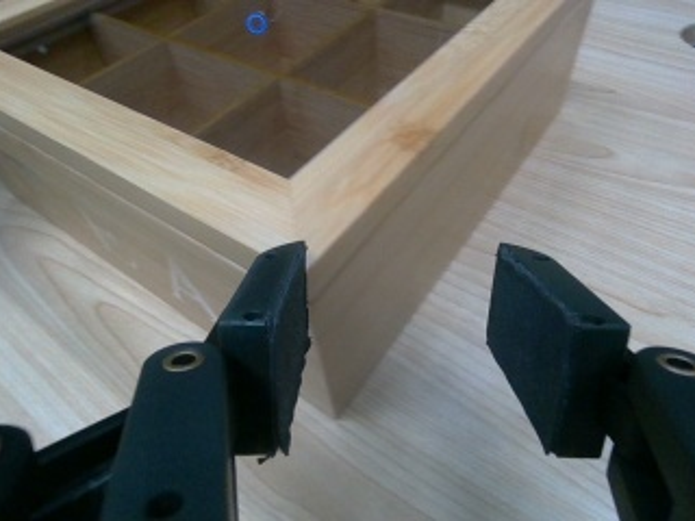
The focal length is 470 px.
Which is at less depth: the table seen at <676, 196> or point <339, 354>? point <339, 354>
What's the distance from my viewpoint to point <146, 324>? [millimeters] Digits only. 206
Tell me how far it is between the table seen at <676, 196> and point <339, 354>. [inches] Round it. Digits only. 8
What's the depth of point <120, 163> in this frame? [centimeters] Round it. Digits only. 14
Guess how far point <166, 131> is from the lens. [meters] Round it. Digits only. 0.15
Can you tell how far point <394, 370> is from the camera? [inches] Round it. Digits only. 7
